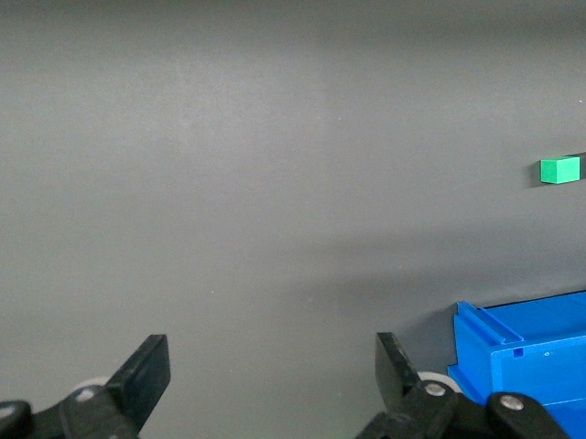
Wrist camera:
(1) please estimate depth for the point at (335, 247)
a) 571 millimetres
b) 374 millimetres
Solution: a)
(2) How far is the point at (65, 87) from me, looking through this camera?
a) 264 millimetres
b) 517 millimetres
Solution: b)
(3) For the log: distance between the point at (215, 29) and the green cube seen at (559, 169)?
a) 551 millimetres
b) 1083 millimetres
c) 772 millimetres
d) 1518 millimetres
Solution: a)
